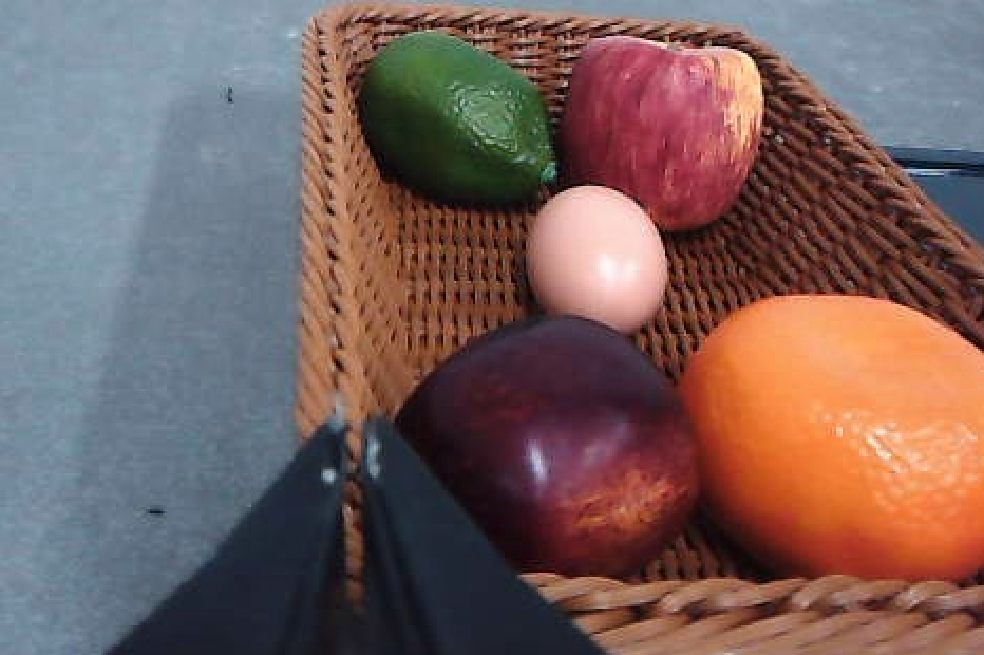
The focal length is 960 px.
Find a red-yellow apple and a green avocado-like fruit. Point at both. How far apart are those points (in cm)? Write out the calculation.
Red-yellow apple: at (668, 127), depth ≈ 32.9 cm
Green avocado-like fruit: at (457, 117), depth ≈ 34.6 cm
Difference across the image ≈ 7.1 cm
Depth difference = 34.6 - 32.9 = 1.7 cm
Distance = √(difference across the image² + depth difference²) = √(7.1² + 1.7²) = 7.3 cm
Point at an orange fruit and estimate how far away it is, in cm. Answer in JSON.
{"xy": [854, 438], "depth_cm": 20.5}
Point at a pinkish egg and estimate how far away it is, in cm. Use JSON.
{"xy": [594, 254], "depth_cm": 29.2}
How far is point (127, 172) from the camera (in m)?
0.400
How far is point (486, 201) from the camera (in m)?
0.362
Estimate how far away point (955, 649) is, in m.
0.168
